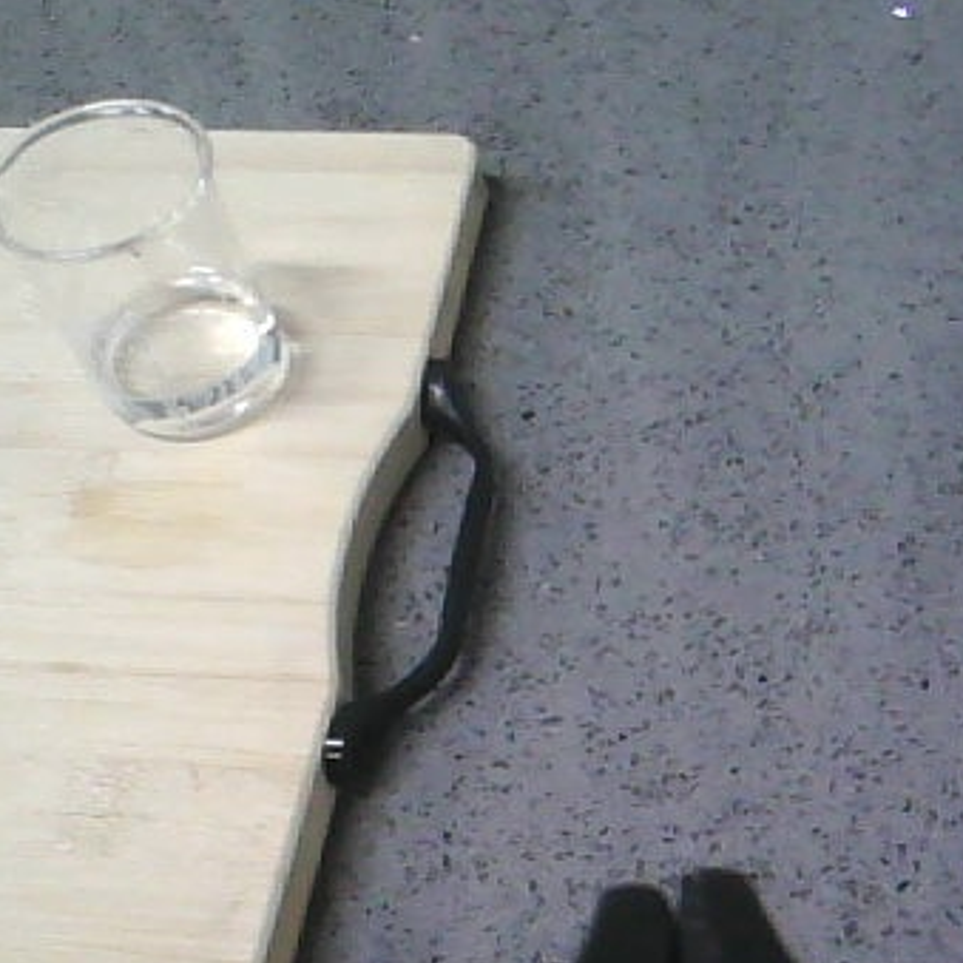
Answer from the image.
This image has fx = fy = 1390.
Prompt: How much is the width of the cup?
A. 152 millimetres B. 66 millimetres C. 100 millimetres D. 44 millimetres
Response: D.

